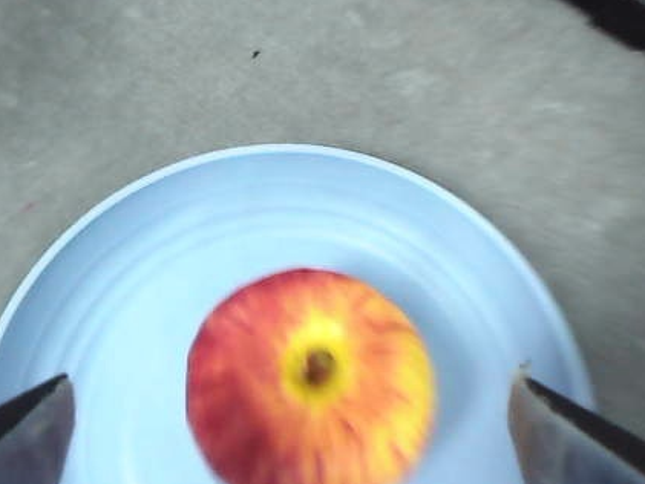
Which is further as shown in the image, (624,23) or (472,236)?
(624,23)

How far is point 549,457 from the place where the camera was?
0.118m

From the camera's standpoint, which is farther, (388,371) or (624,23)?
(624,23)

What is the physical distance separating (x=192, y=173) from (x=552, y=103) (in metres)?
0.149

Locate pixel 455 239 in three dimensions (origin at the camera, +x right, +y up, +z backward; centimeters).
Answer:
(4.8, 0.1, -25.1)

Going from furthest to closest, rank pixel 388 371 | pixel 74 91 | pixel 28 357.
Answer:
pixel 74 91 → pixel 28 357 → pixel 388 371

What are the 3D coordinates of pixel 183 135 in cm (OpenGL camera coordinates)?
(-5.6, 4.3, -27.9)

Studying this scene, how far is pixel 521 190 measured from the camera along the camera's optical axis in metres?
0.275

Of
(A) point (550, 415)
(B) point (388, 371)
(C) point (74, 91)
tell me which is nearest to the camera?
(A) point (550, 415)

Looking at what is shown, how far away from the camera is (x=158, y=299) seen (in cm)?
25.9

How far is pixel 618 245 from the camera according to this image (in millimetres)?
269

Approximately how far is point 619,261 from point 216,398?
16.8 cm

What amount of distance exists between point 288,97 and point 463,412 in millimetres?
142

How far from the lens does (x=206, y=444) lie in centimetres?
18.4

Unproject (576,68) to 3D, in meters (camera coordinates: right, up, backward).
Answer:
(0.105, 0.072, -0.292)

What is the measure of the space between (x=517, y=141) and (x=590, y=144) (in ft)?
0.095

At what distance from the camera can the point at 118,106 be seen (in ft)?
0.923

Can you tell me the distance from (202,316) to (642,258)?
0.168 metres

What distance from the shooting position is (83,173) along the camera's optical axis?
0.273 meters

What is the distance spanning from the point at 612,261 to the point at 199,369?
166 mm

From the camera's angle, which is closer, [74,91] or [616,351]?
[616,351]

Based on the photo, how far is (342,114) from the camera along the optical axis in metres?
0.284

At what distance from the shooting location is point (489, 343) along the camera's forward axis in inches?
9.81
